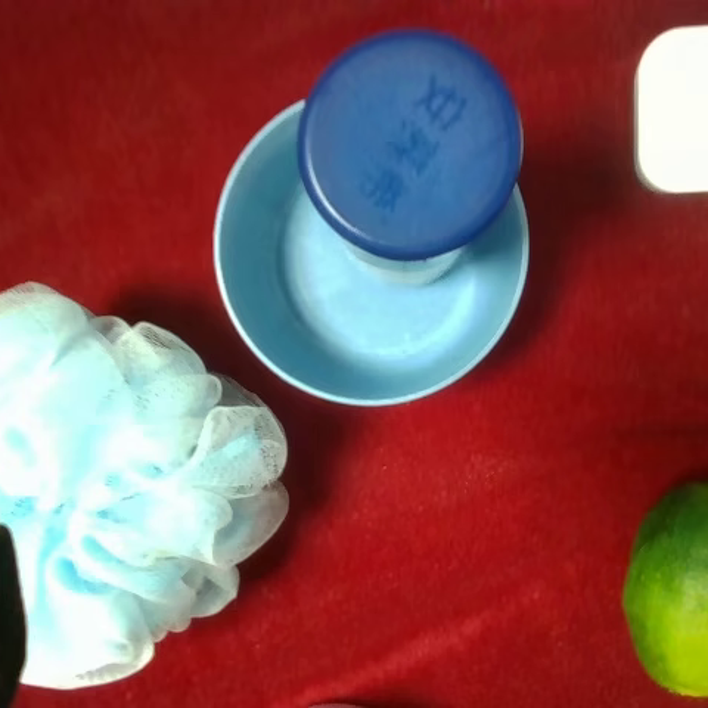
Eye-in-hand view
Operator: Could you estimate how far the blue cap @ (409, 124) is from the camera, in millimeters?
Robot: 194 millimetres
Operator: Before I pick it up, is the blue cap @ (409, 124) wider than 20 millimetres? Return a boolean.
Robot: true
